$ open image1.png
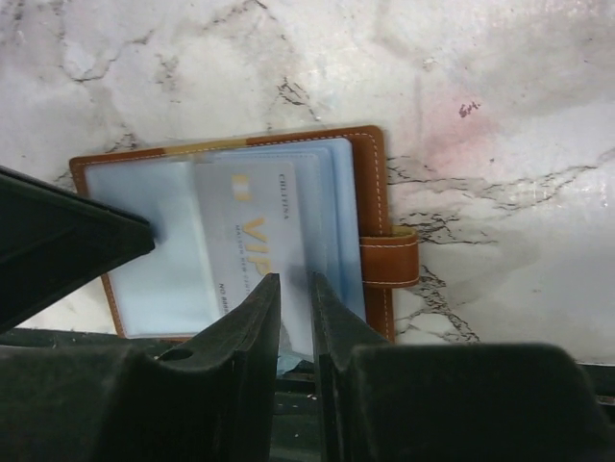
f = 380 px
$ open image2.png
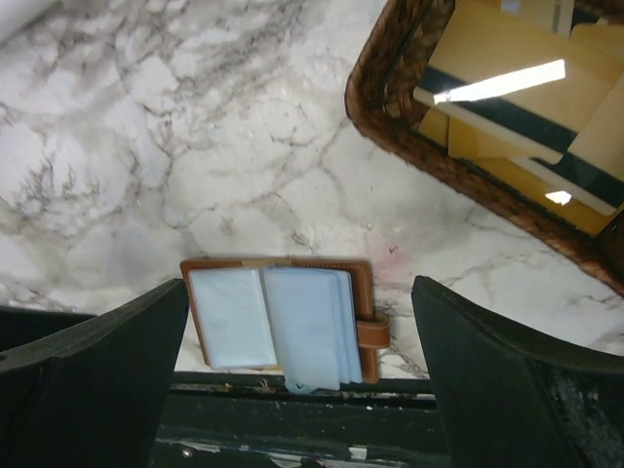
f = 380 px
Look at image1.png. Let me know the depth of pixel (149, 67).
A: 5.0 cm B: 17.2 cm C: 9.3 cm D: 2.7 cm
B
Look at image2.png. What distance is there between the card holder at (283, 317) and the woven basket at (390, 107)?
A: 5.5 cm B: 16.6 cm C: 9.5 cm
B
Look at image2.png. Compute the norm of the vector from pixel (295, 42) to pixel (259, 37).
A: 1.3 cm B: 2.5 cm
B
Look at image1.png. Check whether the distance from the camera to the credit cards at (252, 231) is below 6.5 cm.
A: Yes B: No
B
